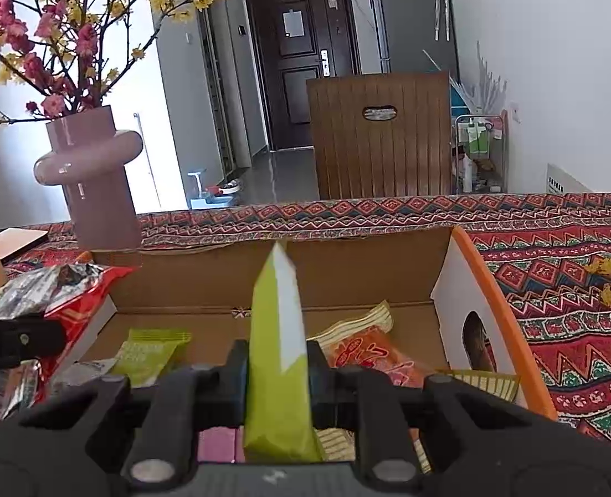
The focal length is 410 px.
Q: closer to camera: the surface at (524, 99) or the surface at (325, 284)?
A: The nearer one is the surface at (325, 284).
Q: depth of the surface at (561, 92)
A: Looks like 1.10 meters.
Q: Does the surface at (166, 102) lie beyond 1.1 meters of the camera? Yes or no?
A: yes
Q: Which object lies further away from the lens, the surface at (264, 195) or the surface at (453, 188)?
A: I think the surface at (264, 195).
